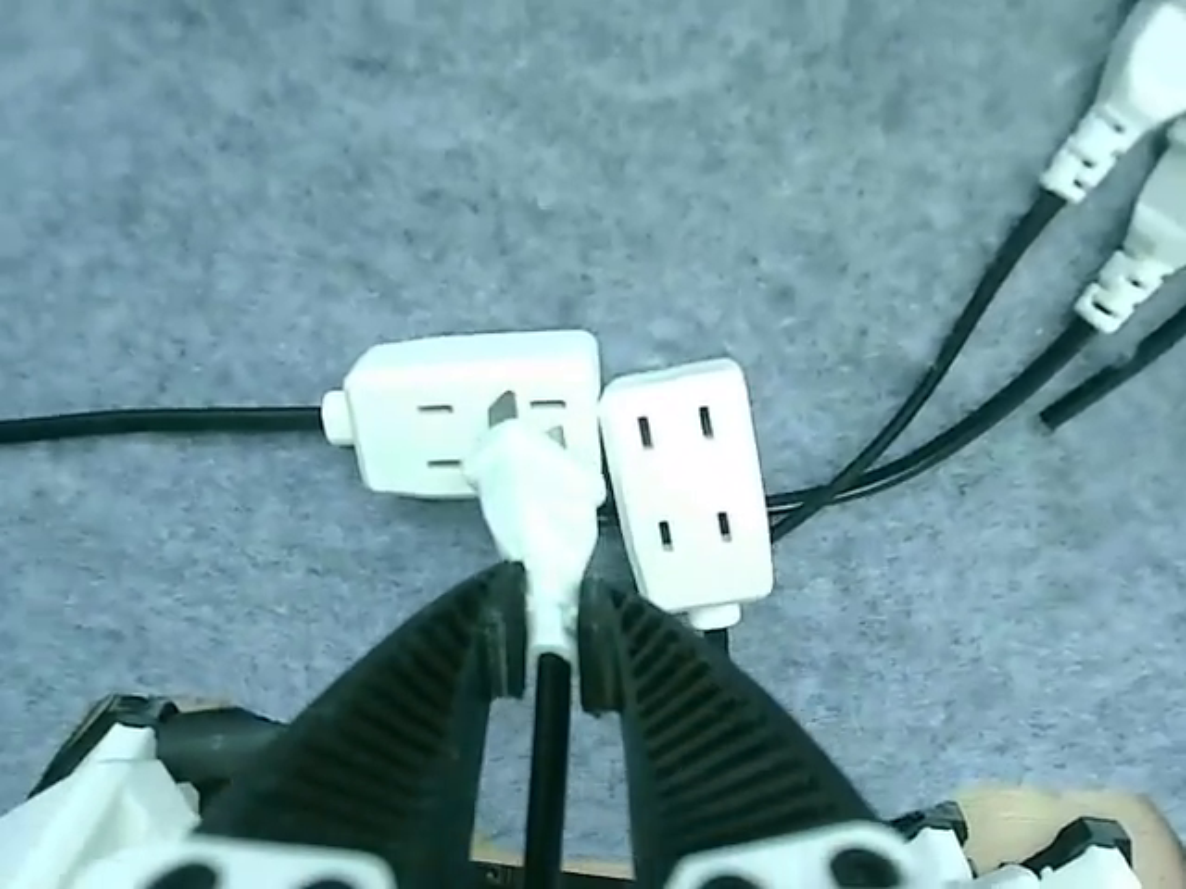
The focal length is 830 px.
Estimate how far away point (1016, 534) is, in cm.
20.3
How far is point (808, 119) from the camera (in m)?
0.159
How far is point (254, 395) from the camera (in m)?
0.180
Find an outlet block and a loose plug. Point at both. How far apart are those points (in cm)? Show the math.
Outlet block: at (438, 417), depth ≈ 16.2 cm
Loose plug: at (1116, 112), depth ≈ 15.6 cm
Difference in the image plane ≈ 13.9 cm
Depth difference = 16.2 - 15.6 = 0.6 cm
Total distance = sqrt(difference in the image plane^2 + depth difference^2) = sqrt(13.9^2 + 0.6^2) = 13.9 cm
